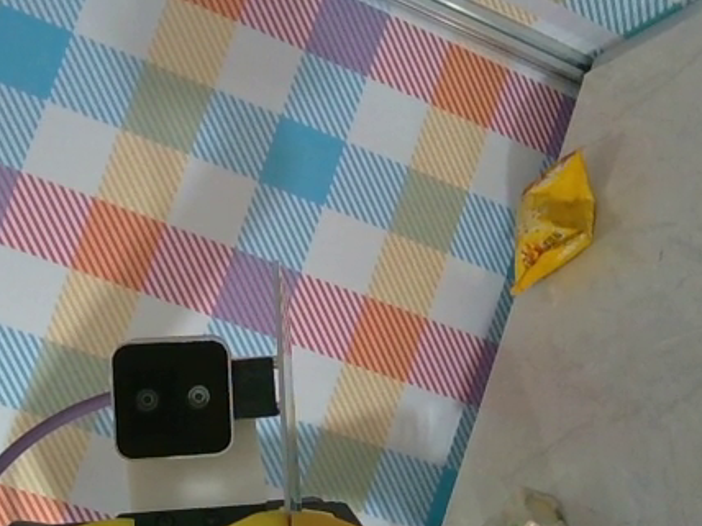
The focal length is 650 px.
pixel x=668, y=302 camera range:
0.570m
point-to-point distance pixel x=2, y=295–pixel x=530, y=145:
0.695m
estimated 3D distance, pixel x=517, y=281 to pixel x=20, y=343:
0.576m
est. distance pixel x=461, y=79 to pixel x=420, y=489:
0.536m
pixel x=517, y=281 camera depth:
0.763m
